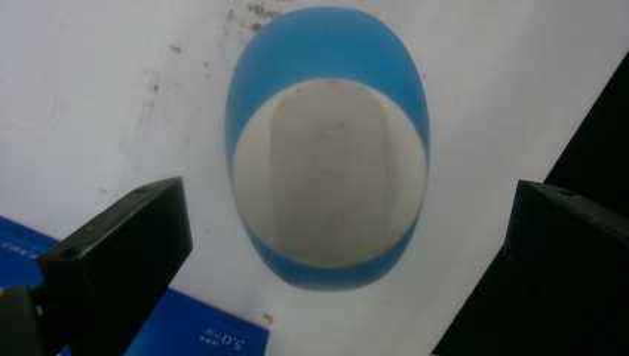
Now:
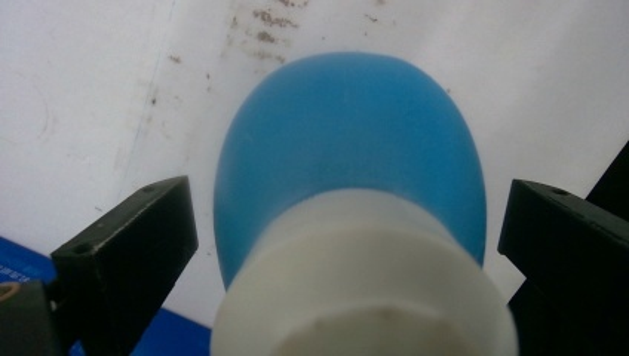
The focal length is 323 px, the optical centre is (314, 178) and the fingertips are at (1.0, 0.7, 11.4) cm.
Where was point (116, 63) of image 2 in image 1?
[121, 52]
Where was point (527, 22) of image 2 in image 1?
[493, 14]
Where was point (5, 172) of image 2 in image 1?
[13, 156]
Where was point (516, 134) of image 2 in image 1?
[486, 116]
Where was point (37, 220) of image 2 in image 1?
[43, 202]
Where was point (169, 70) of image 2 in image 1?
[171, 59]
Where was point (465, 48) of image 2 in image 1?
[438, 37]
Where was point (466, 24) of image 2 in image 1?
[439, 15]
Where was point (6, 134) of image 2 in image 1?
[16, 120]
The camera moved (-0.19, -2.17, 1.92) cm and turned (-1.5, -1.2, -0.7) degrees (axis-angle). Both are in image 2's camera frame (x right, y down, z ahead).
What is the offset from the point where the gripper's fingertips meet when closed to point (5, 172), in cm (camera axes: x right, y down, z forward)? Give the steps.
Match in image 1: (13, 156)
Lens distortion: small
Without the rotation = (13, 156) rotated by (1.5, 1.2, 0.7) degrees = (25, 144)
Disparity in y = 144 - 172 = -28 px
Pixels from centre = 144 - 178 = -34 px
Depth = (focal length · move down - pixels from centre · move ahead) / disparity = (323 · (-2.17) - (-34) · 1.92) / (-28) = (-700.91 - (-65.28)) / (-28) = -635.63 / (-28) = 22.7 cm
Right of the camera ≈ -22.0 cm
Down from the camera ≈ -0.4 cm
From the fingertips = (right, down, depth) - fingertips = (-22.0, -0.4, 22.7) - (1.0, 0.7, 11.4) = (-23.0, -1.1, 11.3) cm
Is that point where the fingertips would close? no
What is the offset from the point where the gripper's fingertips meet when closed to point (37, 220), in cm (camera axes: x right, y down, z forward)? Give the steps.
Match in image 1: (43, 202)
Lens distortion: small
Without the rotation = (43, 202) rotated by (1.5, 1.2, 0.7) degrees = (54, 190)
Disparity in y = 190 - 220 = -30 px
Pixels from centre = 190 - 178 = 12 px
Depth = (focal length · move down - pixels from centre · move ahead) / disparity = (323 · (-2.17) - 12 · 1.92) / (-30) = (-700.91 - 23.04) / (-30) = -723.95 / (-30) = 24.1 cm
Right of the camera ≈ -20.9 cm
Down from the camera ≈ 3.2 cm
From the fingertips = (right, down, depth) - fingertips = (-20.9, 3.2, 24.1) - (1.0, 0.7, 11.4) = (-21.9, 2.5, 12.7) cm
Is that point where the fingertips would close? no
